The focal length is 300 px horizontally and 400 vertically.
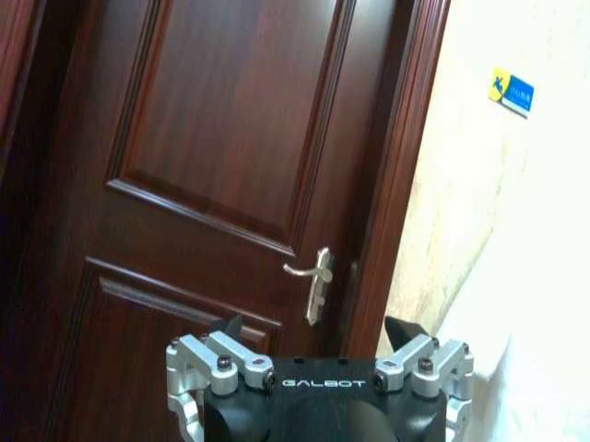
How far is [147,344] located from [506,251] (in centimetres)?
86.6

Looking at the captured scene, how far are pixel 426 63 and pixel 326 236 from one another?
1.238 ft

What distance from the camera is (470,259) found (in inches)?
28.31

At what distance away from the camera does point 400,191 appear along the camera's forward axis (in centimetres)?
66.6

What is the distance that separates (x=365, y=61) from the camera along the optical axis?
773mm

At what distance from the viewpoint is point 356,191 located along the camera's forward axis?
0.77 metres

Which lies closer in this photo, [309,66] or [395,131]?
[395,131]

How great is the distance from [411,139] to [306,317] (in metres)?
0.40

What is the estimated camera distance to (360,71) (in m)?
0.77

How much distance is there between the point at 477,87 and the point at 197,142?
0.68 meters

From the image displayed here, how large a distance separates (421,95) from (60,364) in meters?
0.91

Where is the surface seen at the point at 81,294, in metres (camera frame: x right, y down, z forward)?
(-0.470, 0.118, 0.645)

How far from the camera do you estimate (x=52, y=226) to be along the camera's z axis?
0.63m

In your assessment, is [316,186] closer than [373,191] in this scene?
No

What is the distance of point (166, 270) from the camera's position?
67.8cm

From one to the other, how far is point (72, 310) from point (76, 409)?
0.16 metres

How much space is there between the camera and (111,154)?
0.66 metres

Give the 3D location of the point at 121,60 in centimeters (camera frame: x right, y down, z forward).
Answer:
(-39.2, -26.8, 66.0)

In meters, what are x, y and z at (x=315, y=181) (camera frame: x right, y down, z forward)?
(0.042, -0.075, 0.749)

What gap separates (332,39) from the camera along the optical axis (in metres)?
0.76

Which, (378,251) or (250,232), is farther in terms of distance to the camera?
(250,232)
